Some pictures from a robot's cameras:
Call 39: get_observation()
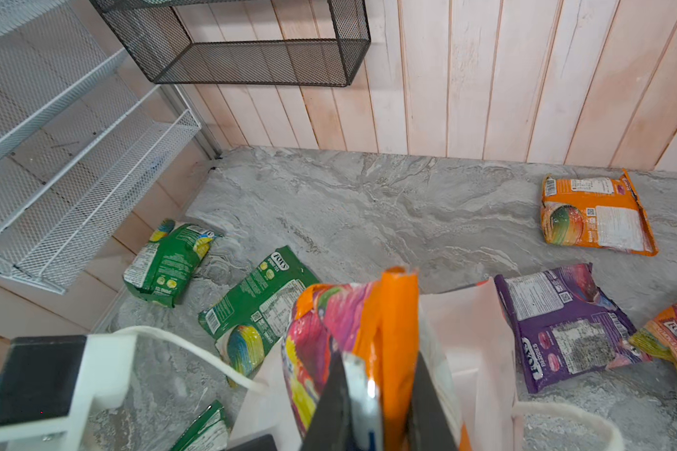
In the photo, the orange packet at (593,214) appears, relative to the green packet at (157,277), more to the right.
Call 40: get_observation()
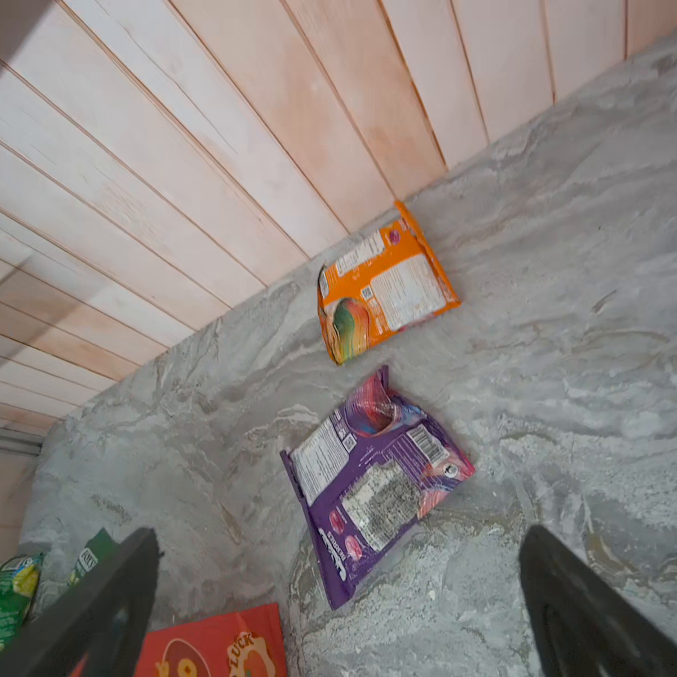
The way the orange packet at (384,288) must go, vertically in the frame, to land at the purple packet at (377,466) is down.
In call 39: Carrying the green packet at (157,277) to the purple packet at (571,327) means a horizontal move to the right in the frame.
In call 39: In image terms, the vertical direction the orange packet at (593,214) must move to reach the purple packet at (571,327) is down.
